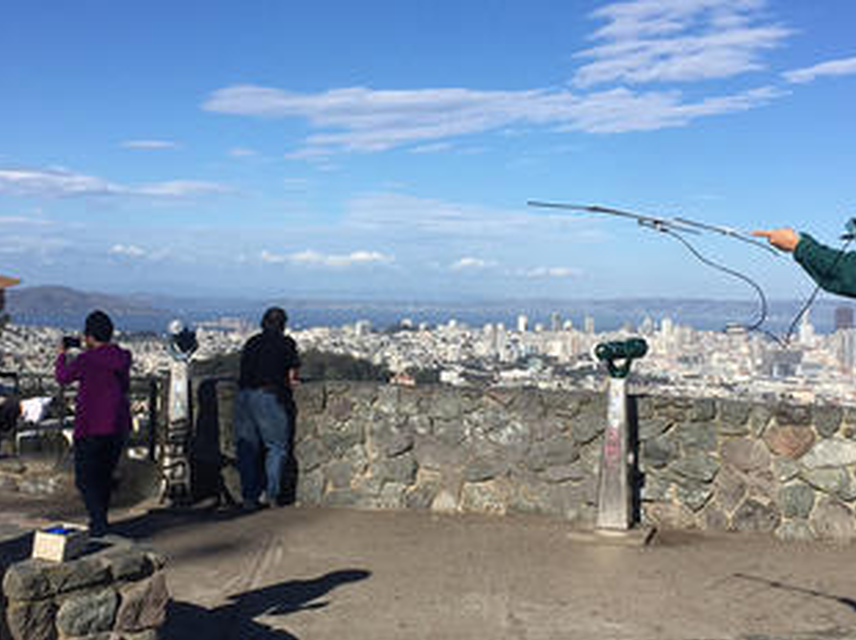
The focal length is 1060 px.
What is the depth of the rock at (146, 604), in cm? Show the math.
Edges: (156, 572), (156, 627)
True size: about 25.5 cm
Apparent size = 627 - 572 = 55 px
Distance from the camera = focal length * true size / apparent size = 1060 * 25.5 / 55 = 491.5 cm
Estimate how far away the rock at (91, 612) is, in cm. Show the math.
Edges: (55, 618), (118, 608)
True size: about 28.5 cm
Apparent size = sqrt((118 - 55)^2 + (618 - 608)^2) = 64 px
Distance from the camera = focal length * true size / apparent size = 1060 * 28.5 / 64 = 472.0 cm
